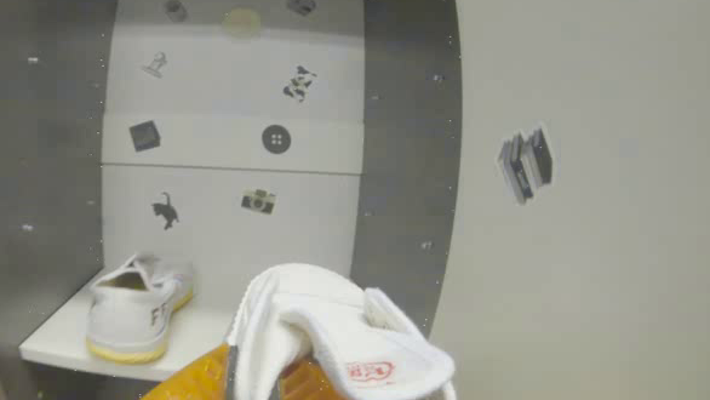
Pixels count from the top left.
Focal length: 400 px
pixel of the pale shelf: (62, 344)
the spot at pixel (190, 355) observed depth (cm): 27.9
the spot at pixel (6, 186) distance to camera (cm): 21.3
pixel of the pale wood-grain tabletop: not found
